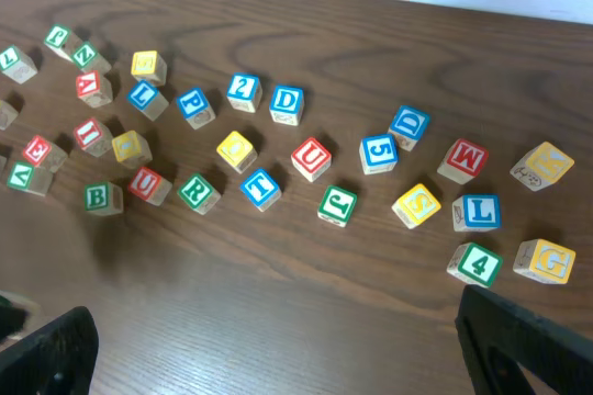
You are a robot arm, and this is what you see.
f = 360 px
<question>How wide is the yellow-faced cube at pixel (416, 204), so I know how far to open the claw (centimeters)? Digits only.</question>
<answer>3.6</answer>
<question>Give me the range from the camera to the yellow-faced cube at pixel (416, 204). I need it in centimeters. Digits only.</question>
<answer>33.3</answer>
